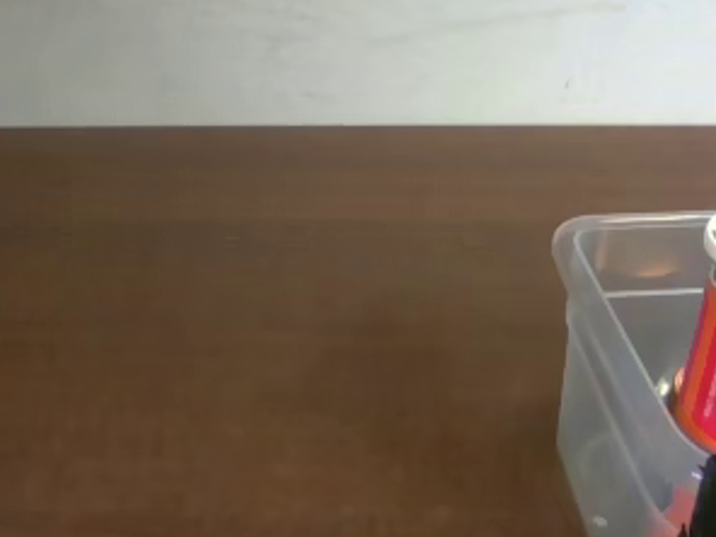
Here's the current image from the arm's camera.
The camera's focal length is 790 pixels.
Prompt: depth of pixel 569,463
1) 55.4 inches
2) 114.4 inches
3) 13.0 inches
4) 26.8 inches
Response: 3) 13.0 inches

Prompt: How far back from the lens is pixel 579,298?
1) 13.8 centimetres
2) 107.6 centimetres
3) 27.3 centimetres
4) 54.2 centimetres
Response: 3) 27.3 centimetres

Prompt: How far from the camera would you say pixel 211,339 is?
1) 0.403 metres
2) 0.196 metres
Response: 1) 0.403 metres

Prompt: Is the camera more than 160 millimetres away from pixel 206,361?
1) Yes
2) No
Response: 1) Yes

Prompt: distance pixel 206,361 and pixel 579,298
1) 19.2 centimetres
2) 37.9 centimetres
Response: 1) 19.2 centimetres

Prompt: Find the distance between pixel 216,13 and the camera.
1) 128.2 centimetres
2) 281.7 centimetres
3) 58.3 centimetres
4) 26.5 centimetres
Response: 3) 58.3 centimetres

